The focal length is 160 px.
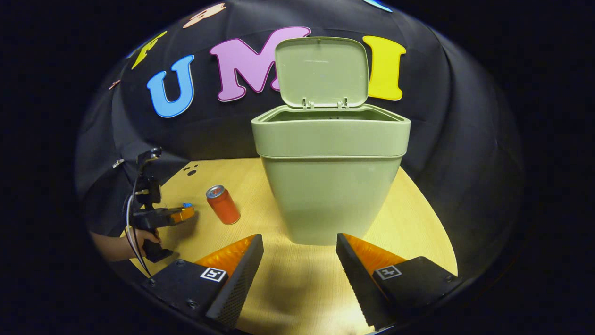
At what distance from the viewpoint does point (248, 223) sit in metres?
0.23

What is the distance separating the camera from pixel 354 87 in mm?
152

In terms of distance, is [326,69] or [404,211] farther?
[404,211]

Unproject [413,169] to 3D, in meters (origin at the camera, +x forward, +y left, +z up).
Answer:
(0.364, -0.353, -0.002)

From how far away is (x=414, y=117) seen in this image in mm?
260

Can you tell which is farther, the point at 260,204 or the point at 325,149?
the point at 260,204

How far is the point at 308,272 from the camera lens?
0.15 m

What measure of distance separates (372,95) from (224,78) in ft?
1.04

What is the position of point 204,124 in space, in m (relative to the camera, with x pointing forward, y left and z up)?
(0.343, 0.252, 0.134)

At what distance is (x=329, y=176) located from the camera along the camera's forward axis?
0.10 meters

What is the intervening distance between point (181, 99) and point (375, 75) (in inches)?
18.49

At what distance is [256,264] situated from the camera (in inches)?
3.96

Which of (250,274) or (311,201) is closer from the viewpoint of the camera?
(250,274)

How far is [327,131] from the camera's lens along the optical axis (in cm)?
8.4

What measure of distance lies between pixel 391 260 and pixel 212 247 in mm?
246

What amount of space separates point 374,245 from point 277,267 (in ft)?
0.43

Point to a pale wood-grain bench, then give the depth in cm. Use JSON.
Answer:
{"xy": [298, 282], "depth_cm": 13.5}

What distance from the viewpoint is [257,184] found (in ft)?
1.06
